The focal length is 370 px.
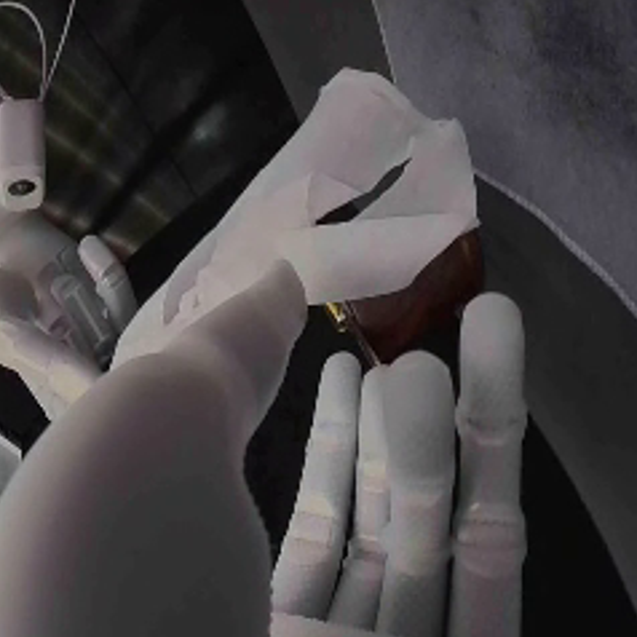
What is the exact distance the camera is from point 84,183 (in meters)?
0.94

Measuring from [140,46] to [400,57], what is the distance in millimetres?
874

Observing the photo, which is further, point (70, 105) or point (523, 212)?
point (70, 105)

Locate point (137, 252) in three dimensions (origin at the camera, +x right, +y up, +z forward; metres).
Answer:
(-0.574, 0.196, 1.100)

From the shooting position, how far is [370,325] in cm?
27.4

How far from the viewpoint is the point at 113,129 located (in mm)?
904

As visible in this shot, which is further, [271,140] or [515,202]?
[271,140]

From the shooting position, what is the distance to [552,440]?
26.0 cm

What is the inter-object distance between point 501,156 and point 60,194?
115.9cm

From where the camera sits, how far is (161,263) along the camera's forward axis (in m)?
1.14

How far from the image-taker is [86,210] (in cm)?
98.2

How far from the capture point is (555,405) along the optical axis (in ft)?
0.80

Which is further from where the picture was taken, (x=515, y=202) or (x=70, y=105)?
(x=70, y=105)

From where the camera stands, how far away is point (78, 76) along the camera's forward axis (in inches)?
31.56

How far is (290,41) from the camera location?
453mm

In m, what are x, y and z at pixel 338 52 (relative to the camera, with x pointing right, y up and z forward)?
(0.028, 0.216, 0.348)

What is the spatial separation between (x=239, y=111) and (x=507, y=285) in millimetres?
913

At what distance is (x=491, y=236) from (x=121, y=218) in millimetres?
1079

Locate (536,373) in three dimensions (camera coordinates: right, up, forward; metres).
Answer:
(0.169, -0.024, 0.259)

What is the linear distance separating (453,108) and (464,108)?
0.01 metres

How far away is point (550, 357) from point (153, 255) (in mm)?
1139
